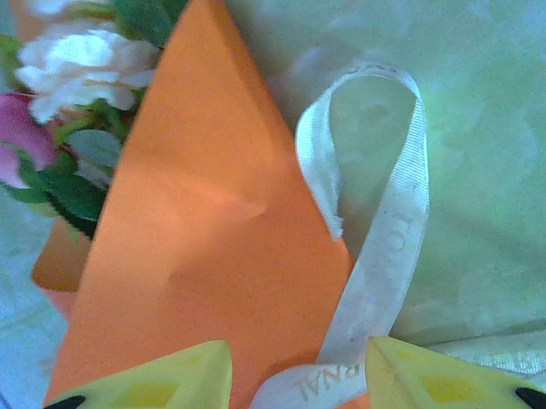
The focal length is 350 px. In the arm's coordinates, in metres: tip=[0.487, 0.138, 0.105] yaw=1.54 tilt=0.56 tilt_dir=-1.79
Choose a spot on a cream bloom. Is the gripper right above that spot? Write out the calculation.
Cream bloom: pixel (81, 62)
Going straight down, the gripper lands at: (393, 244)
Offset right in the picture ≈ -0.120 m
Offset up in the picture ≈ 0.080 m
Picture right, in the arm's axes = (cos(yaw), sin(yaw)) = (cos(1.54), sin(1.54)) = (0.031, 1.000)
Picture up, in the arm's axes = (-sin(yaw), cos(yaw)) = (-1.000, 0.031)
Move = offset right · picture right + offset up · picture up = -0.120 · (0.031, 1.000) + 0.080 · (-1.000, 0.031) = (-0.084, -0.118) m
New position = tip + move = (0.487, 0.138) + (-0.084, -0.118) = (0.403, 0.020) m
Distance to move = √((-0.084)² + (-0.118)²) = 0.145 m
Lined up (within 0.02 m)? 0.145 ≥ 0.02, so no
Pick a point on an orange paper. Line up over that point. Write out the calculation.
Orange paper: pixel (214, 248)
Going straight down, the gripper lands at: (393, 244)
Offset right in the picture ≈ -0.076 m
Offset up in the picture ≈ -0.004 m
Picture right, in the arm's axes = (cos(yaw), sin(yaw)) = (cos(1.54), sin(1.54)) = (0.031, 1.000)
Picture up, in the arm's axes = (-sin(yaw), cos(yaw)) = (-1.000, 0.031)
Move = offset right · picture right + offset up · picture up = -0.076 · (0.031, 1.000) + (-0.004) · (-1.000, 0.031) = (0.002, -0.076) m
New position = tip + move = (0.487, 0.138) + (0.002, -0.076) = (0.489, 0.062) m
Distance to move = √(0.002² + (-0.076)²) = 0.076 m
Lined up before the move (within 0.02 m)? 0.076 ≥ 0.02, so no
